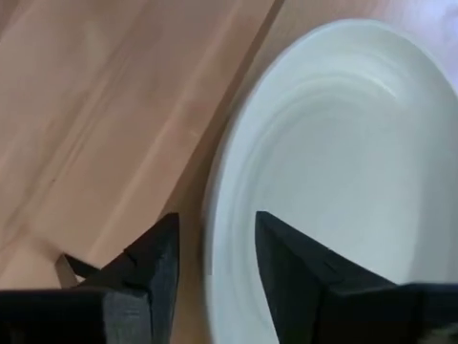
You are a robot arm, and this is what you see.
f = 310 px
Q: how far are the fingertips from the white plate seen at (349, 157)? 8.5cm
